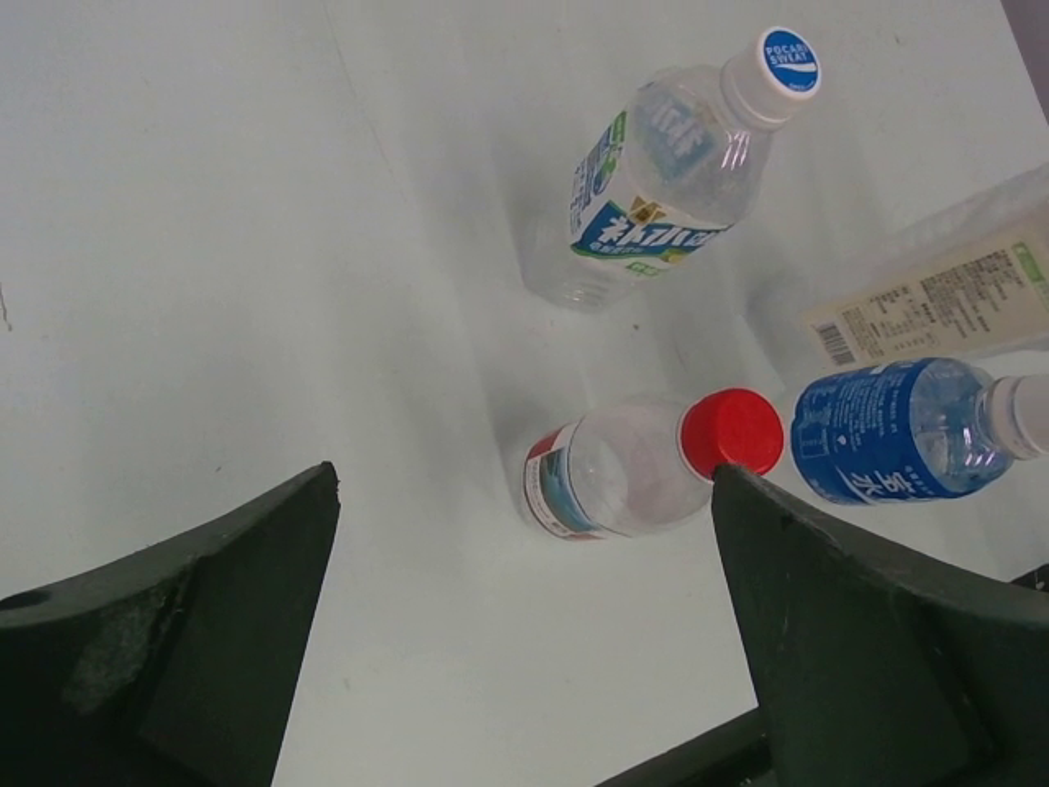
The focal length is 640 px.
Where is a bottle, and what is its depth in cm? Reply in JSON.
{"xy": [672, 172], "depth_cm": 26.4}
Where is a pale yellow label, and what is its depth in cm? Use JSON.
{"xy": [980, 295], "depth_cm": 30.8}
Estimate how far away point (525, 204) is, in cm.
41.1
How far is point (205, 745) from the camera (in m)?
0.089
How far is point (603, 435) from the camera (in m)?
0.271
